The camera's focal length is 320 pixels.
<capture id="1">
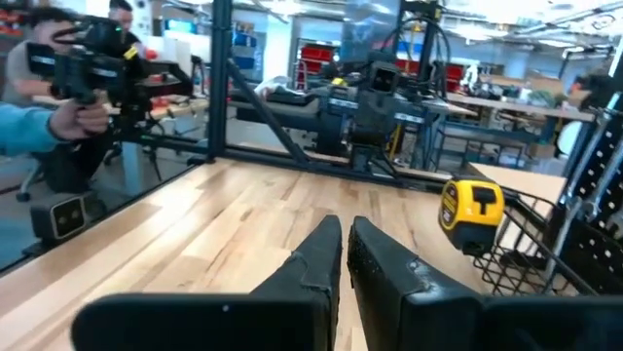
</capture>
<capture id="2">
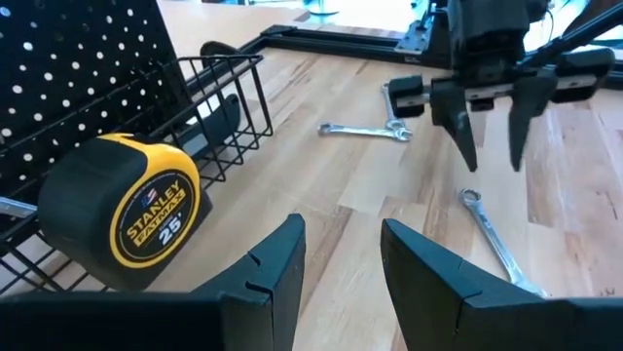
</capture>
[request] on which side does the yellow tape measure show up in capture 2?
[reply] left
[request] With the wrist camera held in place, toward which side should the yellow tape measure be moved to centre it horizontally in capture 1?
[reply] left
